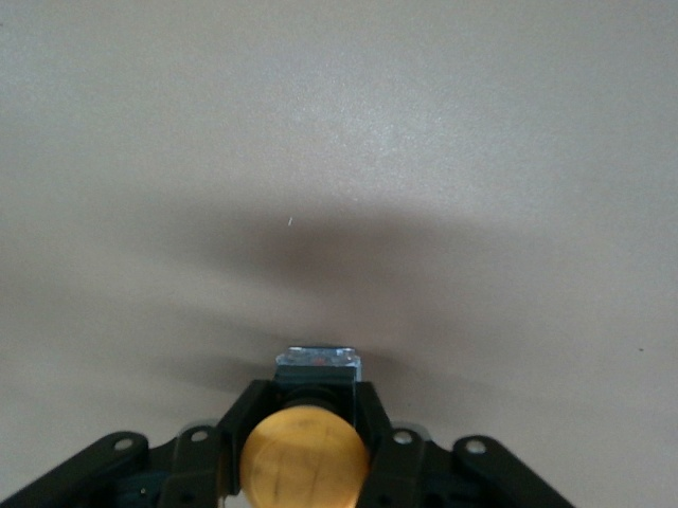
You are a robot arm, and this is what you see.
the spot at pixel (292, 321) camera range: 19.2 cm
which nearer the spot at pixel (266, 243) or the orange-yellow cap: The orange-yellow cap
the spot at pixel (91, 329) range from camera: 19.8 cm
